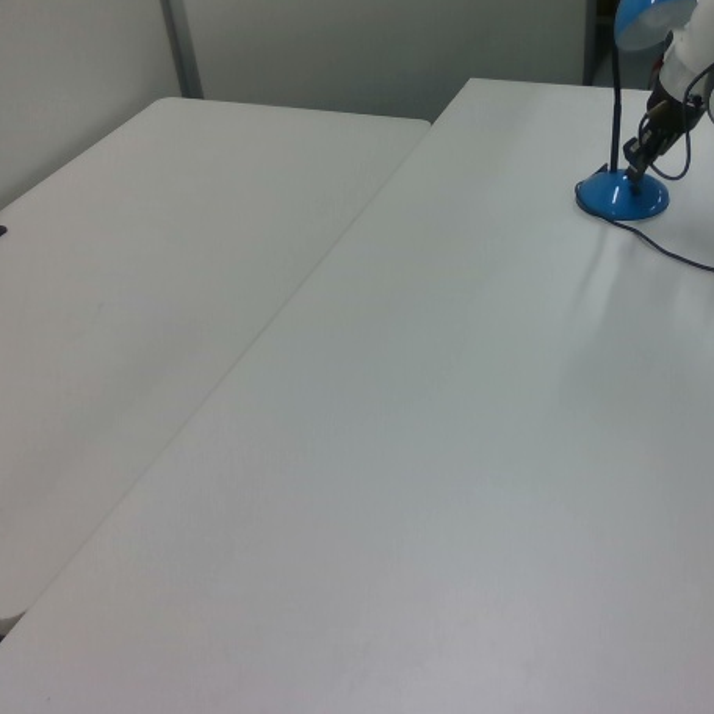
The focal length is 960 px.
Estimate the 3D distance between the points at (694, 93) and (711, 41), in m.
0.077
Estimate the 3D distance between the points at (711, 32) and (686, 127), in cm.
15.6
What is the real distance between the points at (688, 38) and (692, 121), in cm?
12.0
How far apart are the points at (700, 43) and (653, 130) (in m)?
0.151
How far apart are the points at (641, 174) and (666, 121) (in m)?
0.132
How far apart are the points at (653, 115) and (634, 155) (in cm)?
5.9
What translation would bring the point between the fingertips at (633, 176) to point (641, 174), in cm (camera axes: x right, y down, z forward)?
0.8, 0.0, -1.6
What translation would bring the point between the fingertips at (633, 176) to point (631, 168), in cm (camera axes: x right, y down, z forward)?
-0.8, -0.7, -2.6
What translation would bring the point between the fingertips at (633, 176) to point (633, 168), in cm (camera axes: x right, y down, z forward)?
-0.6, -0.7, -2.8
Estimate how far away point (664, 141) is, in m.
1.314
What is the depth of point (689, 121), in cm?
126.9
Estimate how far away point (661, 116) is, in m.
1.275
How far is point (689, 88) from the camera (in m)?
1.216
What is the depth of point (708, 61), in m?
1.182
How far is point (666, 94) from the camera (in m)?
1.258
